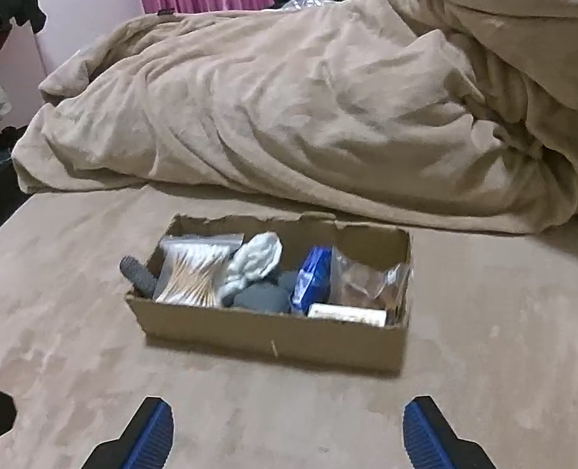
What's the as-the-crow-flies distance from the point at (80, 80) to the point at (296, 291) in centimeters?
~62.8 cm
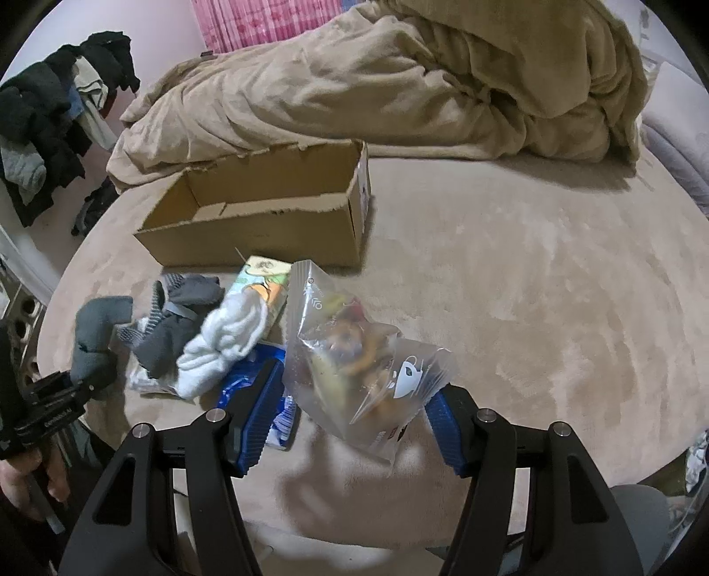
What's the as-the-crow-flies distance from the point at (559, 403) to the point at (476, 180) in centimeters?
~28.3 cm
